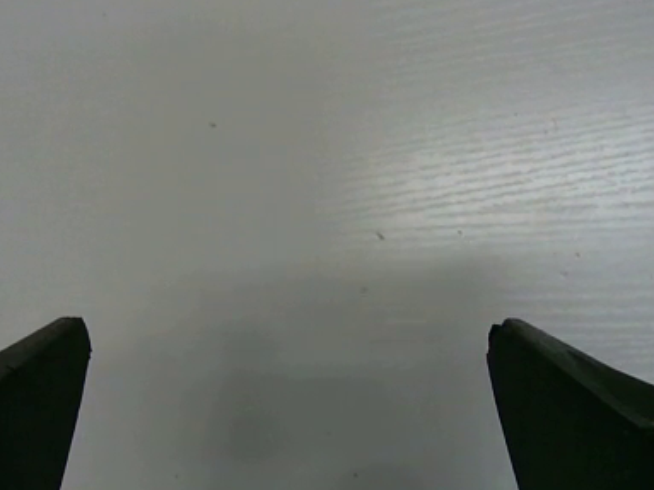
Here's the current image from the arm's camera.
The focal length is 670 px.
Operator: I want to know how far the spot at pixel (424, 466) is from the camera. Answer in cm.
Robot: 24.0 centimetres.
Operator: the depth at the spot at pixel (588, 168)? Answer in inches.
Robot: 9.2 inches.
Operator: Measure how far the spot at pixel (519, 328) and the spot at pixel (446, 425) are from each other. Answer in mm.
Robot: 111 millimetres.
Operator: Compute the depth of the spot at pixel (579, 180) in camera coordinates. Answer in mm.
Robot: 233 millimetres.
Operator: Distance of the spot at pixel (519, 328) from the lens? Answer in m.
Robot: 0.138 metres.
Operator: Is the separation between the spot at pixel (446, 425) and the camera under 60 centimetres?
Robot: Yes.
